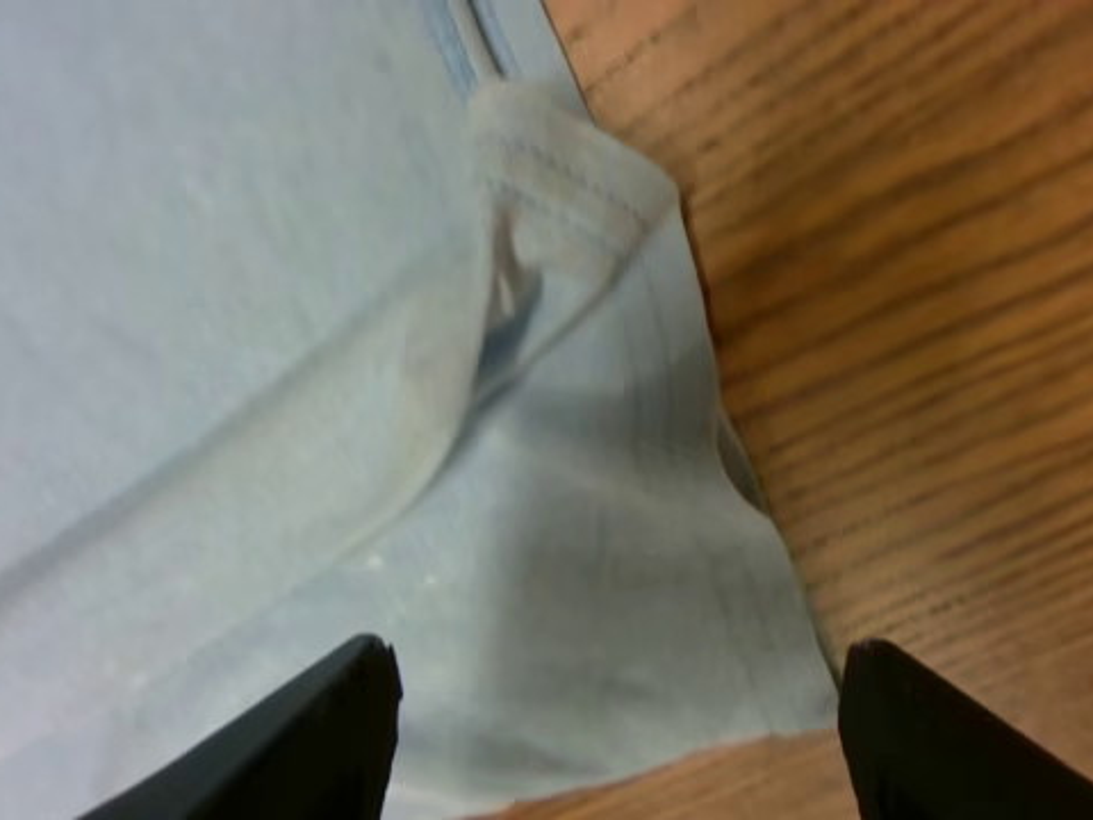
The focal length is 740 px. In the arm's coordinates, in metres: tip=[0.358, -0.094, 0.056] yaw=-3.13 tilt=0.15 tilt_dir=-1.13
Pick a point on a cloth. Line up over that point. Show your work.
Cloth: at (308, 411)
Where the gripper would land: (638, 486)
Offset right in the image ≈ -0.071 m
Offset up in the image ≈ 0.015 m
Image right, in the arm's axes = (cos(yaw), sin(yaw)) = (cos(-3.13), sin(-3.13)) = (-1.000, -0.012)
Image up, in the arm's axes = (-sin(yaw), cos(yaw)) = (0.012, -1.000)
Move = offset right * image right + offset up * image up = -0.071 * (-1.000, -0.012) + 0.015 * (0.012, -1.000) = (0.071, -0.014) m
Target = tip + move = (0.358, -0.094) + (0.071, -0.014) = (0.429, -0.108) m
Distance to move = sqrt(0.071^2 + (-0.014)^2) = 0.072 m
Lined up before moving (within 0.02 m)? 0.072 >= 0.02, so no
